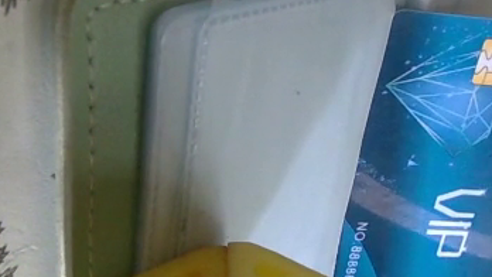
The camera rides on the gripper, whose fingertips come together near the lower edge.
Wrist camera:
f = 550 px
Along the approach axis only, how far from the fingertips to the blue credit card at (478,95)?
3.8 centimeters.

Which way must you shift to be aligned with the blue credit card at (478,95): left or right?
That's right.

